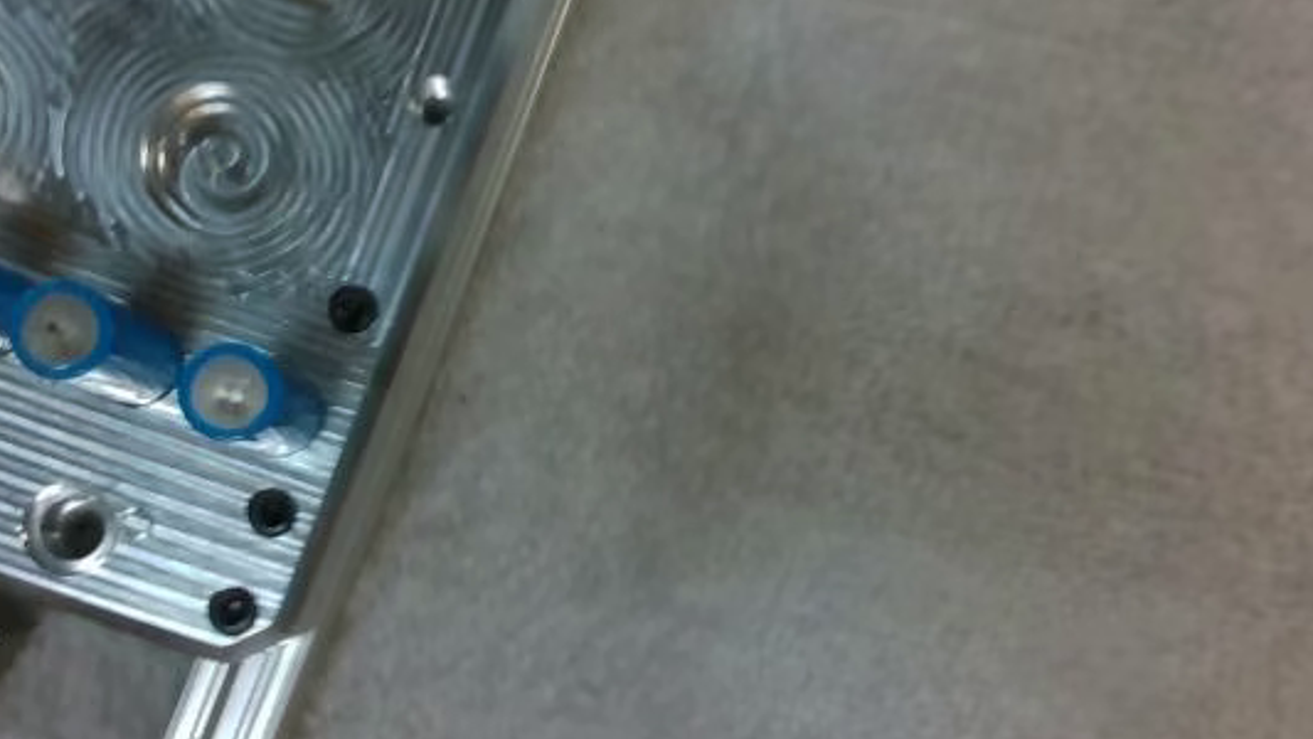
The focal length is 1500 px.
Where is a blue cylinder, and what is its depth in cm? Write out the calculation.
Location: (72, 336)
Endpoints: (82, 384), (109, 300)
Size in pixels = √((109 - 82)² + (384 - 300)²) = 88 px
Real size ≈ 1.6 cm
Depth = focal length × real size / size in pixels = 1500 × 1.6 / 88 = 27.3 cm
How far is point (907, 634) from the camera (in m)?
0.39
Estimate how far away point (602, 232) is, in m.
0.38
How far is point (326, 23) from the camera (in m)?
0.32
